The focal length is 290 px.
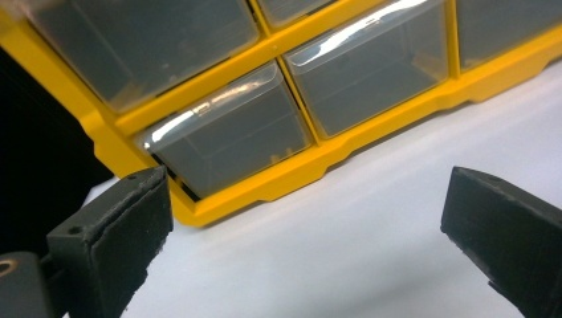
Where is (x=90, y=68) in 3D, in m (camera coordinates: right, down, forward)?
(-0.119, -0.057, 0.179)

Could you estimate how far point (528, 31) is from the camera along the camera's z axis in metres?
0.218

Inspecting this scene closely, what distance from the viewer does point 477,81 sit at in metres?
0.220

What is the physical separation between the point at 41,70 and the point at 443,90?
27.6 cm

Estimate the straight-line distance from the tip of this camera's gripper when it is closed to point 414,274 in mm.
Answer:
99

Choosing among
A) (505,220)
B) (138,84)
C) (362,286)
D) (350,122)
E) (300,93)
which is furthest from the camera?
(350,122)

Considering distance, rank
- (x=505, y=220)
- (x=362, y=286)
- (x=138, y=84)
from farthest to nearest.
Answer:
(x=138, y=84), (x=362, y=286), (x=505, y=220)

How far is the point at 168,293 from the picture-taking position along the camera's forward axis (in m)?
0.227

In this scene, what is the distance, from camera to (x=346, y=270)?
0.589 feet

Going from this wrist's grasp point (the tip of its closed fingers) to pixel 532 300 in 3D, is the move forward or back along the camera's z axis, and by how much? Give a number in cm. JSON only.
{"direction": "back", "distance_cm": 5.5}

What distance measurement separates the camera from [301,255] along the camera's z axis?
0.202 metres

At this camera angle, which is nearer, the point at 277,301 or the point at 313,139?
the point at 277,301

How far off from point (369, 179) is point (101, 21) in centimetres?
20.7

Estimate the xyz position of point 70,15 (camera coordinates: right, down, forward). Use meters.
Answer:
(-0.119, -0.082, 0.162)

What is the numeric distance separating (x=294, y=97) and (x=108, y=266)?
174 mm

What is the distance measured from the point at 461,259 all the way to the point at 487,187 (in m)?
0.117

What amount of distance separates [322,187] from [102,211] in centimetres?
19.0

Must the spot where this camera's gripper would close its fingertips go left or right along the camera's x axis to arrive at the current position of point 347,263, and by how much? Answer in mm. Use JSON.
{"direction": "right", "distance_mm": 33}

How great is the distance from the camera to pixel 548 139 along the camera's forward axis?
183mm

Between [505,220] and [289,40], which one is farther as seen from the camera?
[289,40]

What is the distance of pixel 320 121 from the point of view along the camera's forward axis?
230 mm

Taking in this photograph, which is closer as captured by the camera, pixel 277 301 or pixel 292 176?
pixel 277 301

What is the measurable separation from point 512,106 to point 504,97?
0.54 inches

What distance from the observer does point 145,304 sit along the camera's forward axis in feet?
0.753

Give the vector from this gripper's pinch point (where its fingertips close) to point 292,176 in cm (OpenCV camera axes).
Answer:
(0.0, 0.7, 12.7)

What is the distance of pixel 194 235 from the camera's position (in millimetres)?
265

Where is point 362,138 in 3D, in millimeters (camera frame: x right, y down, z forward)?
(67, -17, 236)
